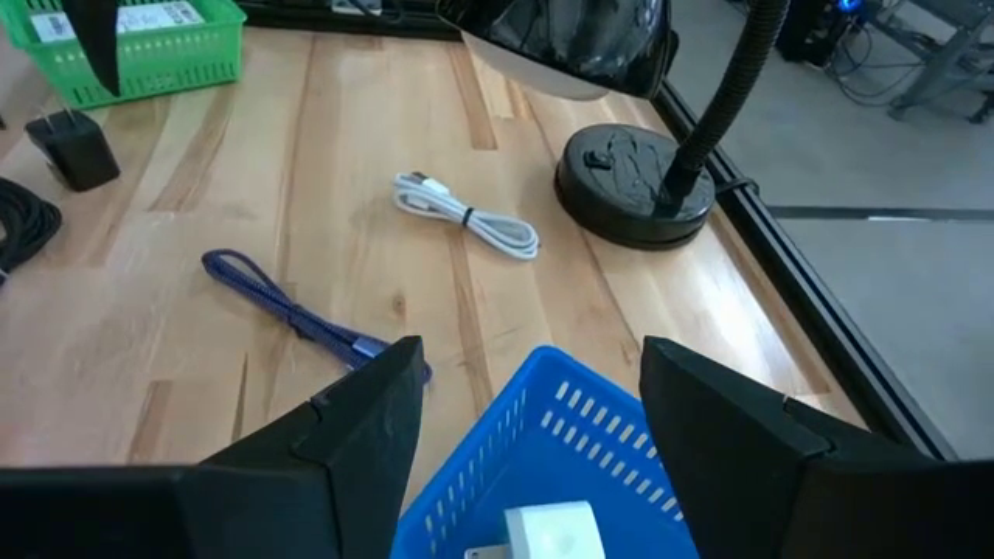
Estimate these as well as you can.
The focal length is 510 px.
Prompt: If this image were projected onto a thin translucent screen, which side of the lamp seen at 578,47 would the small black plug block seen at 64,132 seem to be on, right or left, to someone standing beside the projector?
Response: left

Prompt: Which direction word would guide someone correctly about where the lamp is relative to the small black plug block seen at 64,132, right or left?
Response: right

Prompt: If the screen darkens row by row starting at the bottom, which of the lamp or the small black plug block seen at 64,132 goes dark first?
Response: the small black plug block

